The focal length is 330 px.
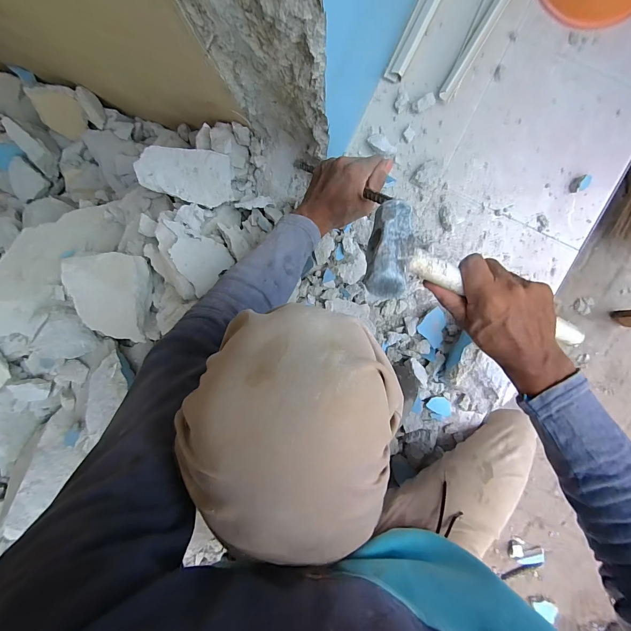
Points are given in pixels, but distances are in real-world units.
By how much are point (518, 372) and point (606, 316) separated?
1.211m

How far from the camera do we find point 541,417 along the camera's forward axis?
0.333m

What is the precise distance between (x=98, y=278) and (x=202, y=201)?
21.6 centimetres

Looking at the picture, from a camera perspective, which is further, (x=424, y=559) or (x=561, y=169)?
(x=561, y=169)

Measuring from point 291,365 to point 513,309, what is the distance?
264 millimetres

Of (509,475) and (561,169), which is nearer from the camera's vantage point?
(509,475)

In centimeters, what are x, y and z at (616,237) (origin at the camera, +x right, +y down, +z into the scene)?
(106.3, -27.6, 115.5)

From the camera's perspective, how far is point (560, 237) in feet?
2.122

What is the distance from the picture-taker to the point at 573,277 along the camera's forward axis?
48.17 inches

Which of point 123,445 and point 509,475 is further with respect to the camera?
point 509,475

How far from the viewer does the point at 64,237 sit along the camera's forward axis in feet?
2.292

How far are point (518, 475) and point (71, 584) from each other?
0.662 metres

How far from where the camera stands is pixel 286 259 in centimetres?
42.4

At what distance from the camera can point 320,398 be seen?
0.162 meters

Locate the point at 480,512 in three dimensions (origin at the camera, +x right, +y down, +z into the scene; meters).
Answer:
(0.263, 0.313, 0.522)

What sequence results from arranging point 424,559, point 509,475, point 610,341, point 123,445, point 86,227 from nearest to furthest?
point 123,445 → point 424,559 → point 509,475 → point 86,227 → point 610,341

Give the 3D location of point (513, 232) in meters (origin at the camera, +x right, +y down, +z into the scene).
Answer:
(0.393, -0.165, 0.650)

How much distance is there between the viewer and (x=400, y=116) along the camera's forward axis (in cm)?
64.2

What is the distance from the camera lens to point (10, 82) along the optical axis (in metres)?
1.148

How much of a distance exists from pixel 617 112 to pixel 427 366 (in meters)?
0.610

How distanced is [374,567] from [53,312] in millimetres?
688

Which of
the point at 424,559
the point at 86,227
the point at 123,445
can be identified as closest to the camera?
the point at 123,445

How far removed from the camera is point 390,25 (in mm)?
733
